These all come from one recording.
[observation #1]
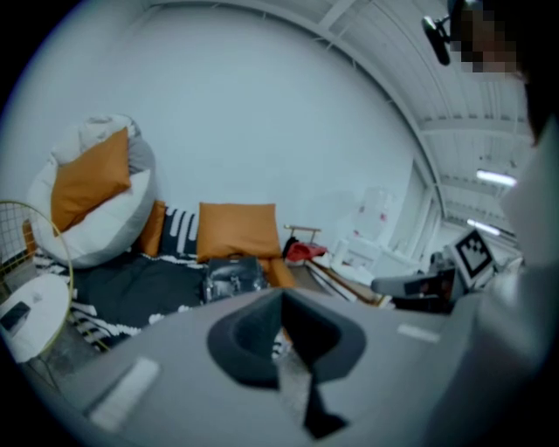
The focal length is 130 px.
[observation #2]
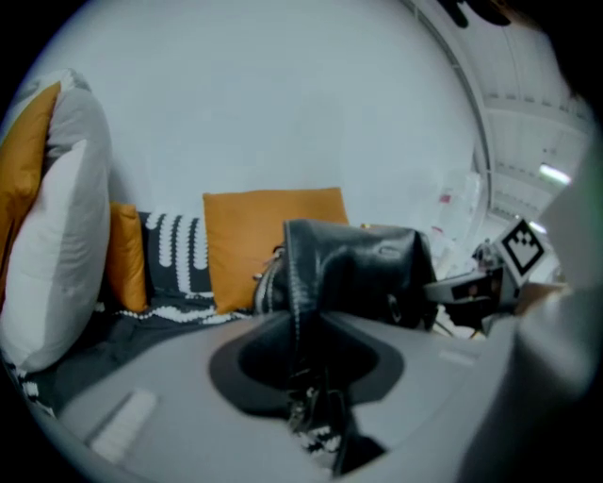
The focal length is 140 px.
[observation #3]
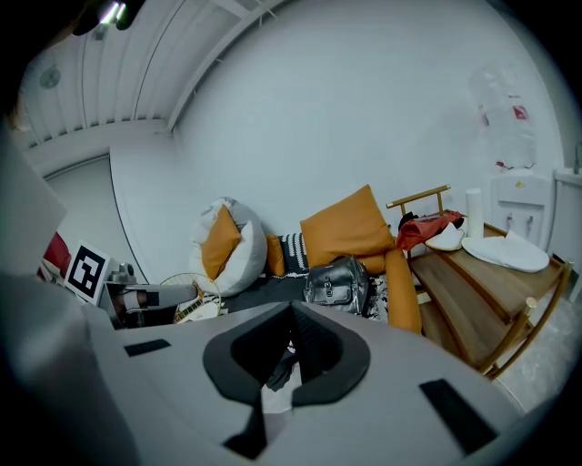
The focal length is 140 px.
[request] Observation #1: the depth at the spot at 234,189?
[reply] 86.1 centimeters
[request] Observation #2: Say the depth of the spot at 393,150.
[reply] 60.3 centimeters
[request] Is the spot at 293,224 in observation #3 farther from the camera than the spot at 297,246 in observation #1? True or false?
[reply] true
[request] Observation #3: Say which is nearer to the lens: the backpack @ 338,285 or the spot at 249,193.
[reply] the backpack @ 338,285
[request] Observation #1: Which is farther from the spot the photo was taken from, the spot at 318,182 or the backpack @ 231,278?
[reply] the spot at 318,182
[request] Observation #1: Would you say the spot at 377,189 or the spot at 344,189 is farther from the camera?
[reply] the spot at 344,189
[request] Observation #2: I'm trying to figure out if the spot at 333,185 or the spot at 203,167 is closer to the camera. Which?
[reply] the spot at 203,167
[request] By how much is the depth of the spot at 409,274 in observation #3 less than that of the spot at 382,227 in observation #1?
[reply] 51.6 centimeters
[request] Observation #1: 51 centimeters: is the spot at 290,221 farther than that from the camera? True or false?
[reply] true
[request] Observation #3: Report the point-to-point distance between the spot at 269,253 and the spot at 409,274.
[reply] 91.1 centimeters
